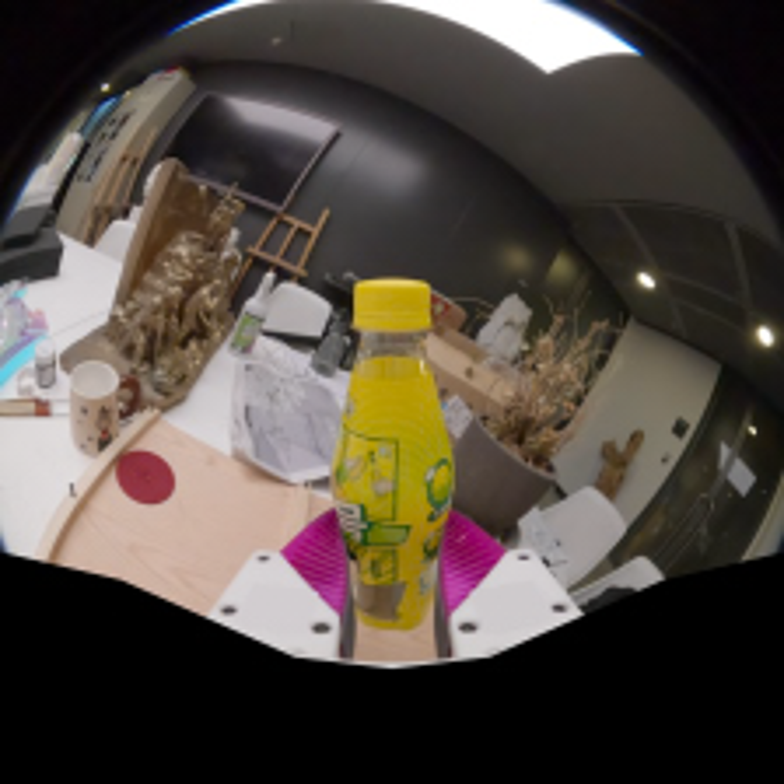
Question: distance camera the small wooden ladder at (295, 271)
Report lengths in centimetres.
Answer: 207.2

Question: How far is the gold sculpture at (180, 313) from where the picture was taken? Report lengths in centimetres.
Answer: 50.2

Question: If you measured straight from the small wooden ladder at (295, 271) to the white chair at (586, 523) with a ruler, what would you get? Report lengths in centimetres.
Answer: 242.1

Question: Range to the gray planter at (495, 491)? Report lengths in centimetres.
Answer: 51.3

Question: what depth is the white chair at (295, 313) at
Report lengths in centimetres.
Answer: 163.9

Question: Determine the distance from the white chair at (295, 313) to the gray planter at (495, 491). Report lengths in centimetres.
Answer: 148.2

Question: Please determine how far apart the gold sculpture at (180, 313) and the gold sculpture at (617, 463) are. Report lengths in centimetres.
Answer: 372.1

